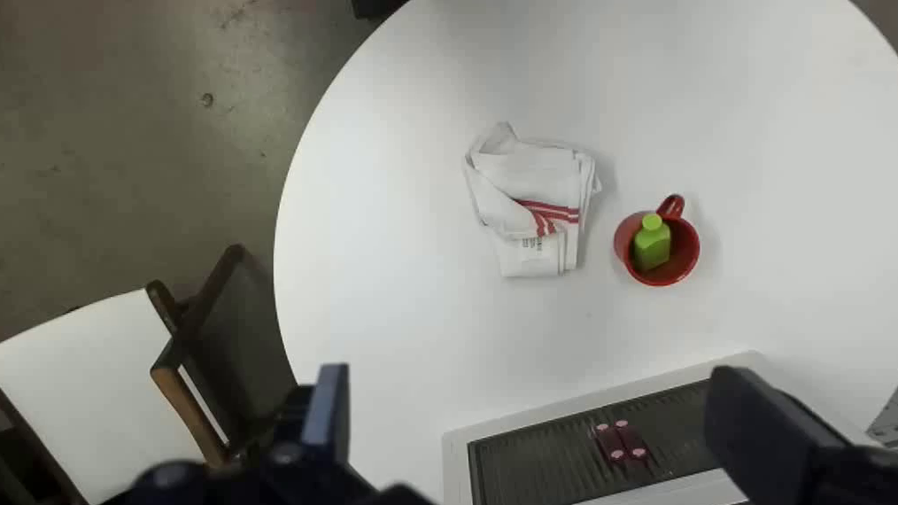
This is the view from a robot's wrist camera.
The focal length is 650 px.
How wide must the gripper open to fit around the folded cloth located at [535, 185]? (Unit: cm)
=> 17.1 cm wide.
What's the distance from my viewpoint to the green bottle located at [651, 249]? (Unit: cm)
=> I'd say 87.7 cm.
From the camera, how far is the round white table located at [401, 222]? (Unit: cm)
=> About 95.1 cm.
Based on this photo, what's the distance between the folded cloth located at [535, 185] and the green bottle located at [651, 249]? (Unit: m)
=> I'd say 0.180 m.
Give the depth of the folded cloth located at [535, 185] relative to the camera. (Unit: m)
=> About 0.865 m.
